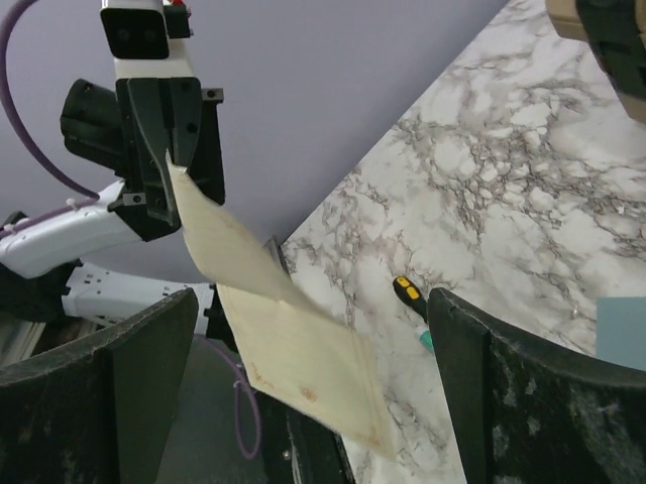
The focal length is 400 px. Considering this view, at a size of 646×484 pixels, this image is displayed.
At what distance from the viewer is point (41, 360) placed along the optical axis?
0.271 feet

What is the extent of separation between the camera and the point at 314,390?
10.56 inches

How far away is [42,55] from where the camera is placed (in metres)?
0.616

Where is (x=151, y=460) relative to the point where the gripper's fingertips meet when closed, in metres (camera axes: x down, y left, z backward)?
(0.042, 0.043, 0.038)

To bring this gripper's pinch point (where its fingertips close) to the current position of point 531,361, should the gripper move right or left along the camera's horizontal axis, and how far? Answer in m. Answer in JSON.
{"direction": "right", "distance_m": 0.047}

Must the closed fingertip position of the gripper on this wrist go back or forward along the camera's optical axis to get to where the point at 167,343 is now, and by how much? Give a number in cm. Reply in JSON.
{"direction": "back", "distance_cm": 2.8}

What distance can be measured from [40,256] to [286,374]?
1.205 feet

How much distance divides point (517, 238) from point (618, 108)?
0.186 m

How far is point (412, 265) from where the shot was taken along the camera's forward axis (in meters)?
0.551

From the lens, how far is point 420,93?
80.8cm

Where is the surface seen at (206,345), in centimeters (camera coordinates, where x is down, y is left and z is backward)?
(22.2, 26.4, -87.0)

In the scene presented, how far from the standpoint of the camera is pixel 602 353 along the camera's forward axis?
335mm

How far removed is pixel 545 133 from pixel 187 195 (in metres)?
0.462

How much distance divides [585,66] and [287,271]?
574 mm

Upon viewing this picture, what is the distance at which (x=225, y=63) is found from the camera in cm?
69.3

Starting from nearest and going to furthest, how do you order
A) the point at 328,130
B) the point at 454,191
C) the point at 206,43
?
the point at 454,191
the point at 206,43
the point at 328,130

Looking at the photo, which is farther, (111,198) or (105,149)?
(111,198)

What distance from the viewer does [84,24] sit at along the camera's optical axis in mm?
609

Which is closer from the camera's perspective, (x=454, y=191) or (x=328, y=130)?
(x=454, y=191)

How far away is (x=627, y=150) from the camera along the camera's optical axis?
1.347 feet

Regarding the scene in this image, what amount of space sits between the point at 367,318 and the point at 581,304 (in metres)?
0.268

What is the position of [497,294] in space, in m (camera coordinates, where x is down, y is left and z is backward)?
(0.055, -0.189, -0.436)

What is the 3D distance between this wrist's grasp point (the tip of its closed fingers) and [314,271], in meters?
0.567

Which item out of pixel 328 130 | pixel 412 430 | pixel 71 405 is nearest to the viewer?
pixel 71 405

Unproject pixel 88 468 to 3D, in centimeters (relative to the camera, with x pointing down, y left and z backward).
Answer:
(4.7, 5.0, -8.2)

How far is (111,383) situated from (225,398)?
0.678 meters
